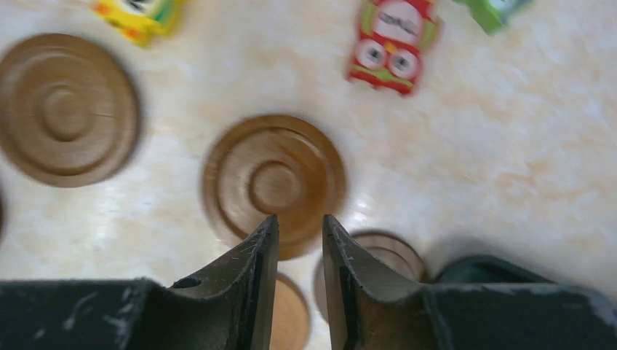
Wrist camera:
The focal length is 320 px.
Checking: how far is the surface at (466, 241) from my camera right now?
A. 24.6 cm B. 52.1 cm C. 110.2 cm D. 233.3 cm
A
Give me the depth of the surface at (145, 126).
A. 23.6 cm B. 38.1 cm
A
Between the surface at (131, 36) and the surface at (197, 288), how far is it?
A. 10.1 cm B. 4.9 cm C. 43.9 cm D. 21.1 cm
D
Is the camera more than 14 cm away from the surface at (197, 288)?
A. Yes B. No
B
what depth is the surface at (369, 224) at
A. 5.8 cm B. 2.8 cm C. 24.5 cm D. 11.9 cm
C
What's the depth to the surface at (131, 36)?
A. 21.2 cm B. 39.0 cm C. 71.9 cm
A
